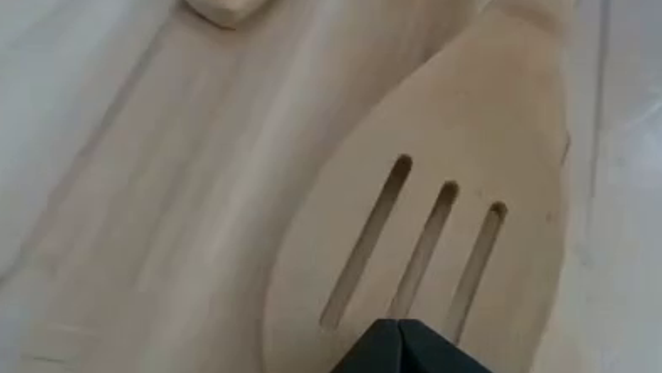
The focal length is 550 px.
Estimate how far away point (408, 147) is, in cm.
13.0
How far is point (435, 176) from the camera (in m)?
0.128
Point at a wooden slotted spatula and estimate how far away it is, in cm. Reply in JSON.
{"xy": [423, 242], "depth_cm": 12.2}
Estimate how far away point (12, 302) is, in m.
0.096
